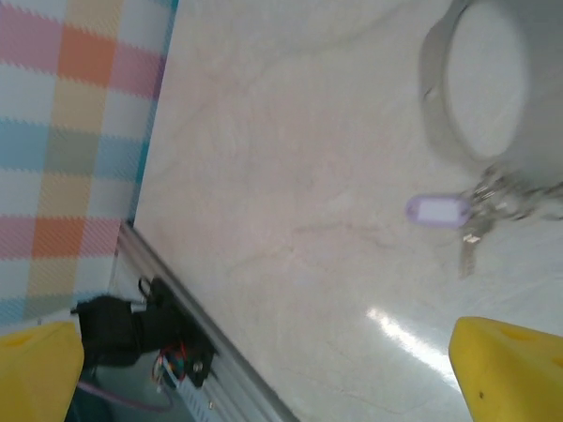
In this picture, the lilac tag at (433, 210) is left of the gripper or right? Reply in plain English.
With the gripper as reference, the lilac tag at (433, 210) sits to the right.

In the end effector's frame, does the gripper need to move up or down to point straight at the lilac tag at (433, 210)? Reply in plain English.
In the end effector's frame, pointing straight at the lilac tag at (433, 210) requires the gripper to move down.

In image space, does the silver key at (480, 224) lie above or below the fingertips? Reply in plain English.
In the image, the silver key at (480, 224) is above the fingertips.

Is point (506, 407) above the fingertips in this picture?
No.

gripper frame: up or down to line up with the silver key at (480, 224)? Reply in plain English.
To aim directly at the silver key at (480, 224), the end effector must shift, in its own frame, down.

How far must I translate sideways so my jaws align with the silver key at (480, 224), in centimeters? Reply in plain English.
To be in line with the silver key at (480, 224), the fingertips should slide 14.9 cm right.

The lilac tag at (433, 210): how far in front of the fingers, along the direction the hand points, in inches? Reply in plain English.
The remaining forward travel before the fingers are even with the lilac tag at (433, 210) is 7.0 in.

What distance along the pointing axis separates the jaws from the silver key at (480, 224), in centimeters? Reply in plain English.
To be level with the silver key at (480, 224), the gripper must still advance 14.9 cm.

